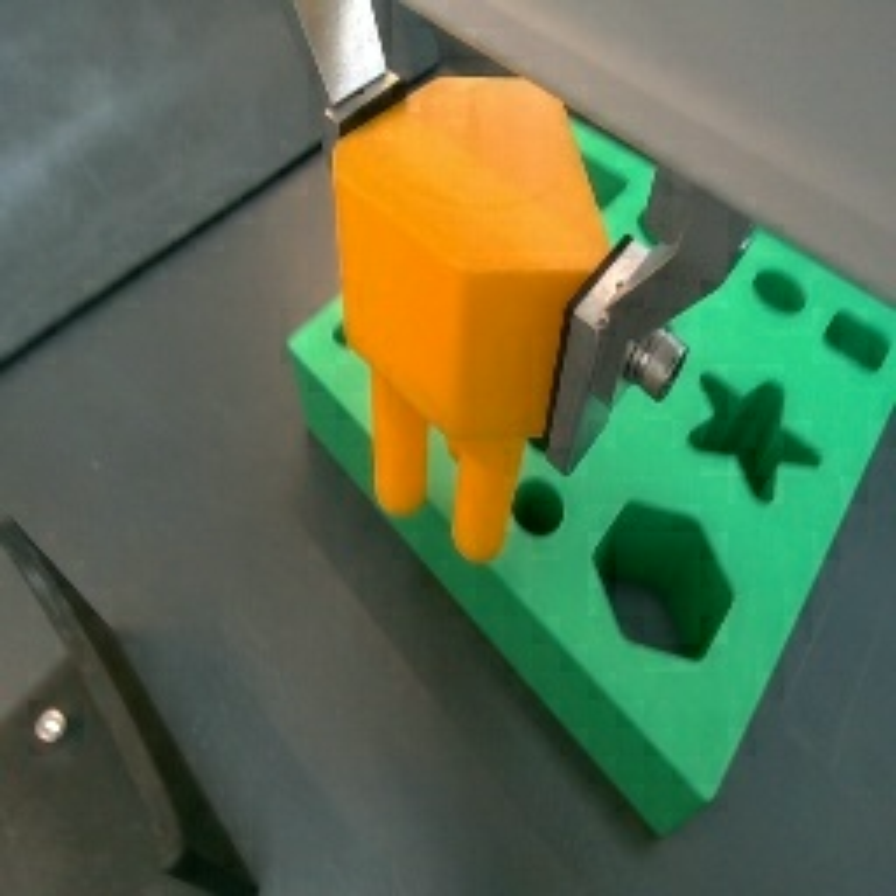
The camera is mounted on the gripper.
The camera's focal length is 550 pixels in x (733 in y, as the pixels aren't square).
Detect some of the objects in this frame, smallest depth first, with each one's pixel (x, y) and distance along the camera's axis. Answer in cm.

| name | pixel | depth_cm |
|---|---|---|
| black plastic part | [96, 792] | 22.1 |
| green shape sorter board | [652, 593] | 26.2 |

